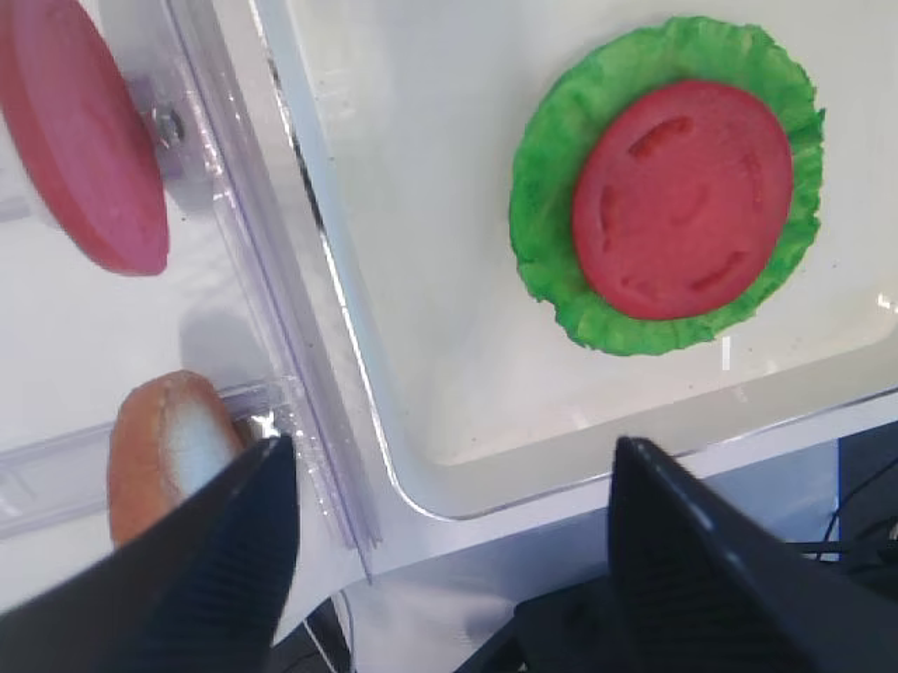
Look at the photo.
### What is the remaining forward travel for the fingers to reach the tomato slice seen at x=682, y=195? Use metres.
0.134 metres

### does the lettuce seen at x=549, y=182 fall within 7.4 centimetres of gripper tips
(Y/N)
N

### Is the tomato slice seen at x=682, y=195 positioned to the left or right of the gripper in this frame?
right

